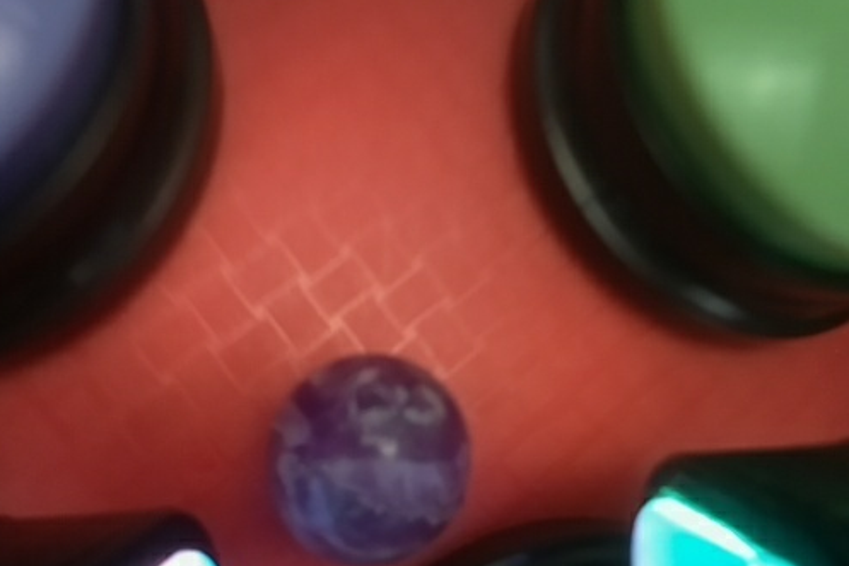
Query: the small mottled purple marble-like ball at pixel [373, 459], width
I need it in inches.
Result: 1 in
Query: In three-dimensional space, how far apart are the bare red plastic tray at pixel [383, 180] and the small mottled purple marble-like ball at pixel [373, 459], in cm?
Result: 5 cm
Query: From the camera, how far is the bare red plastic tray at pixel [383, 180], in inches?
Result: 3 in
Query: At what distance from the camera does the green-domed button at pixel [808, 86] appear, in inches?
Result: 3 in
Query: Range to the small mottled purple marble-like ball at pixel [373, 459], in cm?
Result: 6 cm
